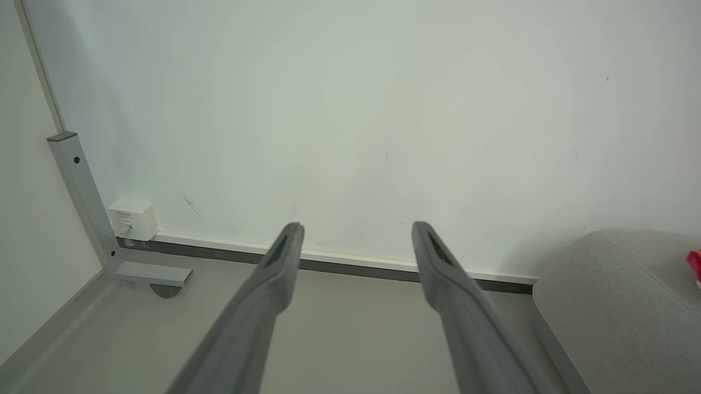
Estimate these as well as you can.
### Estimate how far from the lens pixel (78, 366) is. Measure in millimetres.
482 mm

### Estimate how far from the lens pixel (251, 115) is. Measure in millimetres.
568 mm

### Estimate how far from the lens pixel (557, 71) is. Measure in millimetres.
507 mm

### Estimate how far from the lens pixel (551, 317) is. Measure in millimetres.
581 mm

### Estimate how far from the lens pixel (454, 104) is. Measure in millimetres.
547 mm

